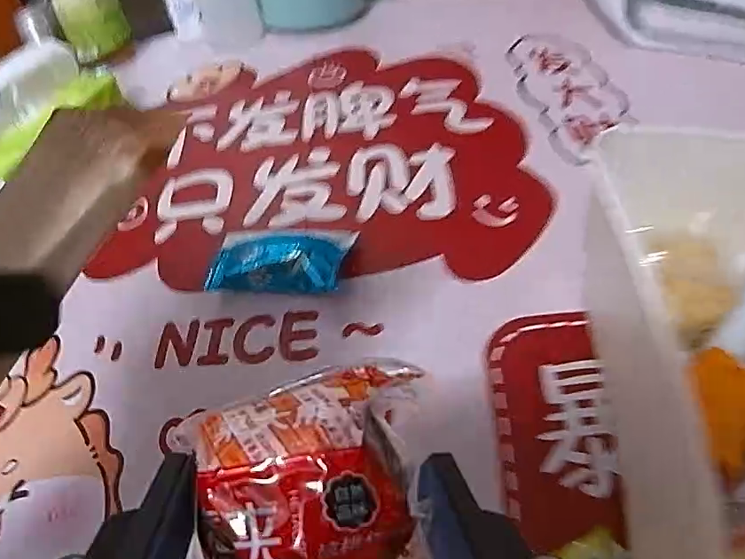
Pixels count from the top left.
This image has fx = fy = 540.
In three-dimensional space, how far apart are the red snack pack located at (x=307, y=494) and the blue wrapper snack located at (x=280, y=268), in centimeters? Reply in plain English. The actual distance between the red snack pack located at (x=307, y=494) and the blue wrapper snack located at (x=280, y=268) is close to 20.7 centimeters.
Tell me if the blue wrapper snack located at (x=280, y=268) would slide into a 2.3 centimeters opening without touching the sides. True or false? False
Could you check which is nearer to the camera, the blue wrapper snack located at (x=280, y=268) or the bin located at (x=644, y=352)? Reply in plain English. The nearer to the camera, of the blue wrapper snack located at (x=280, y=268) and the bin located at (x=644, y=352), is the bin.
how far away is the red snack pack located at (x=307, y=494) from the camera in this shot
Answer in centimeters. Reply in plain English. The distance between the lens and the red snack pack located at (x=307, y=494) is 9.5 centimeters.
